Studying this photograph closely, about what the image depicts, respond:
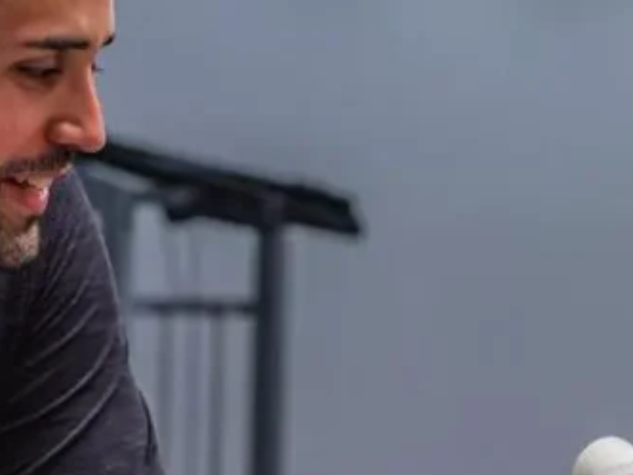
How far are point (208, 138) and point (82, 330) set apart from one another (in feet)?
11.0

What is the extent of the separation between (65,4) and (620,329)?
16.0ft

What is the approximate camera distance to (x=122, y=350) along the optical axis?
6.88 ft

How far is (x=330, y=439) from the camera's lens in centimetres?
568

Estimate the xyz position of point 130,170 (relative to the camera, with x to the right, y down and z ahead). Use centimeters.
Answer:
(-37, -13, 431)

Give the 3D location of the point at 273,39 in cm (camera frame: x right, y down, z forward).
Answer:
(-11, -51, 552)

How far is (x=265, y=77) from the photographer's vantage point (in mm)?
5497

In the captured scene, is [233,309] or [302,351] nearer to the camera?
[233,309]

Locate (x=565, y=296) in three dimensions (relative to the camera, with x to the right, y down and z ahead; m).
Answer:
(0.74, 0.18, 6.32)

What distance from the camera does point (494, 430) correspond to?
20.2 ft

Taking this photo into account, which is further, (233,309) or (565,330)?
(565,330)

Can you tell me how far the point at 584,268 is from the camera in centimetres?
639

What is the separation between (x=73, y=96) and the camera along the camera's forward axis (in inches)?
72.2

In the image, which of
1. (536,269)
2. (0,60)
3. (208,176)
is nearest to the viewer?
(0,60)

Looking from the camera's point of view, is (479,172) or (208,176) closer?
(208,176)

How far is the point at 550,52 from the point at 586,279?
69 centimetres

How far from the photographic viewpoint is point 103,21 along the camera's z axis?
183 centimetres

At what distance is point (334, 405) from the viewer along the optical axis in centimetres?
570

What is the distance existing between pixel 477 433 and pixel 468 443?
5cm

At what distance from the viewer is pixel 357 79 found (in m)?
5.73

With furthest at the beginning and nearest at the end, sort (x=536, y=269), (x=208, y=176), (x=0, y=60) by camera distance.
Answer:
1. (x=536, y=269)
2. (x=208, y=176)
3. (x=0, y=60)

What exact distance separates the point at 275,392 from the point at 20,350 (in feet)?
8.35

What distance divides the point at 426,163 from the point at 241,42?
73 cm
